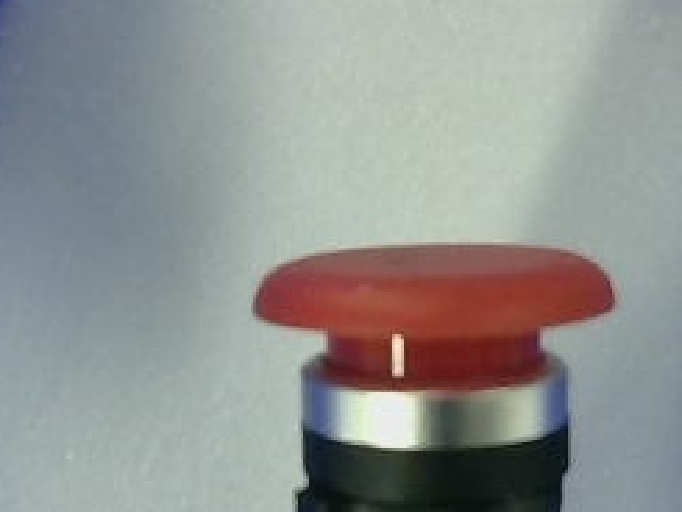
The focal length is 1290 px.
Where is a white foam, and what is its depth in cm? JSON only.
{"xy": [315, 15], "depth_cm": 23.0}
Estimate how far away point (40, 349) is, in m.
0.238
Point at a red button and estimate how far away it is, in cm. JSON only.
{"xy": [452, 318], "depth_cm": 13.4}
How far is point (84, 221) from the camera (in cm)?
23.4
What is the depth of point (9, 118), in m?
0.230
